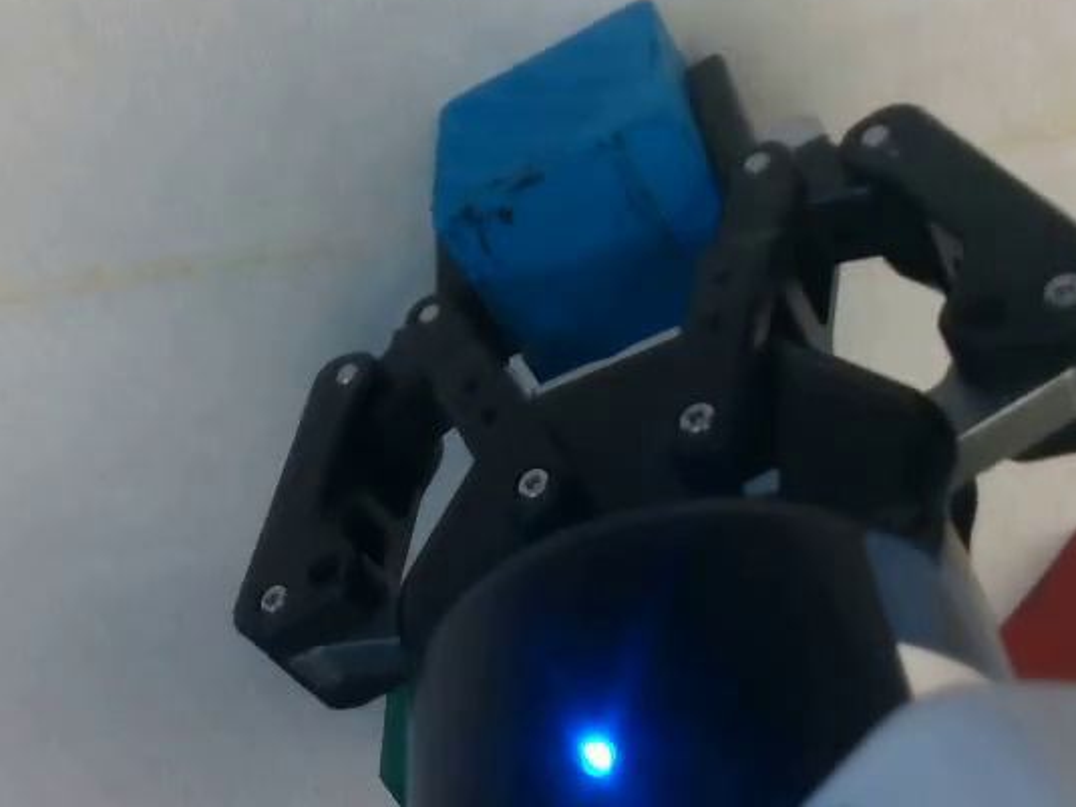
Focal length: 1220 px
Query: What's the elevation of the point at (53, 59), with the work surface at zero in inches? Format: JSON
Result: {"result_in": 0.0}
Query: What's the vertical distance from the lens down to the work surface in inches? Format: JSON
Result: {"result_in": 9.6}
